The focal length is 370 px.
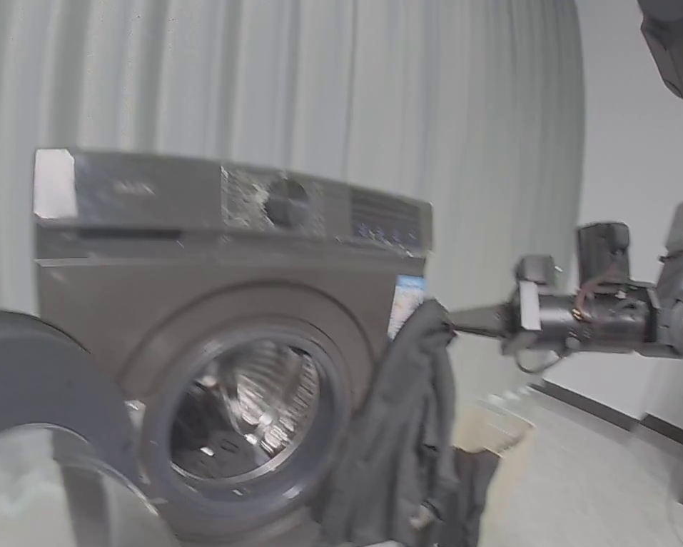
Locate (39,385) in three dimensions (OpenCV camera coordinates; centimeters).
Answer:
(-21.5, 7.2, 19.9)

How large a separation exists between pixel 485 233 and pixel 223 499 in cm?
161.1

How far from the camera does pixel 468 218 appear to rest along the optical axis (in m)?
1.656

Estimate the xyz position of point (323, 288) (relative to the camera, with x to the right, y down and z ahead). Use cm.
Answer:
(-2.6, 2.2, 54.6)

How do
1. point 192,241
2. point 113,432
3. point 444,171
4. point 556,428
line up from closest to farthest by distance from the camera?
point 113,432 < point 192,241 < point 444,171 < point 556,428

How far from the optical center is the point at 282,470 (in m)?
0.606

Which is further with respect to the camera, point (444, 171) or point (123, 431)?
point (444, 171)

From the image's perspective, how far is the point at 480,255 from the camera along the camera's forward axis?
1.752 metres

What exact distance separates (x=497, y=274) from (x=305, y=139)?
119.5 cm

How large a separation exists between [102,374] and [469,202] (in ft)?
5.303

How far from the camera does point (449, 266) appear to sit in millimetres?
1631

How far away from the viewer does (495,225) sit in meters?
1.792

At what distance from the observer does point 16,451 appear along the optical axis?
0.548 feet

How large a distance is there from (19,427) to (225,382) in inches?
24.40

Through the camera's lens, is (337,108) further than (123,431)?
Yes

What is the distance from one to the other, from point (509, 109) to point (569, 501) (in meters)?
1.708

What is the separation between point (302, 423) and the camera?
0.668m

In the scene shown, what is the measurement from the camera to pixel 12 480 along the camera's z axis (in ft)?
0.517

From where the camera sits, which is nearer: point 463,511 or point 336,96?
point 463,511

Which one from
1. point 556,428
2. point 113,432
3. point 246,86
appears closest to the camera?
point 113,432

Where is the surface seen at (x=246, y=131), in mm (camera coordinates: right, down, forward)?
(-252, -412, 1033)

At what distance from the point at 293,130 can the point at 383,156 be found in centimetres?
35.8

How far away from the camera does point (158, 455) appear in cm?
41.8
